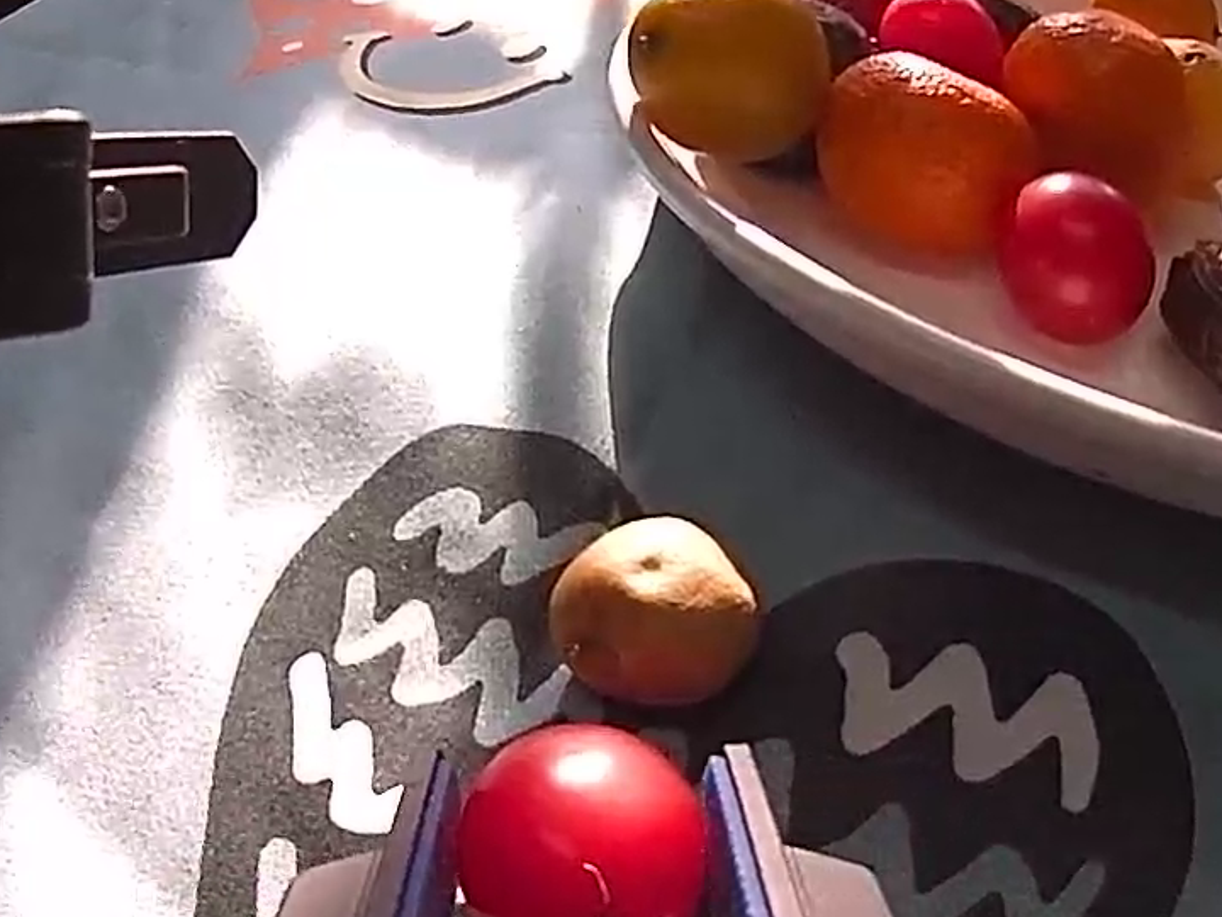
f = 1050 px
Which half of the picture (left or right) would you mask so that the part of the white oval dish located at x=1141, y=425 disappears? Right
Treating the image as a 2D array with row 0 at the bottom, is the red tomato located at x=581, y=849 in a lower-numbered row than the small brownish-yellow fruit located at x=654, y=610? Yes
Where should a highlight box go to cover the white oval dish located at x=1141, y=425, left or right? Right
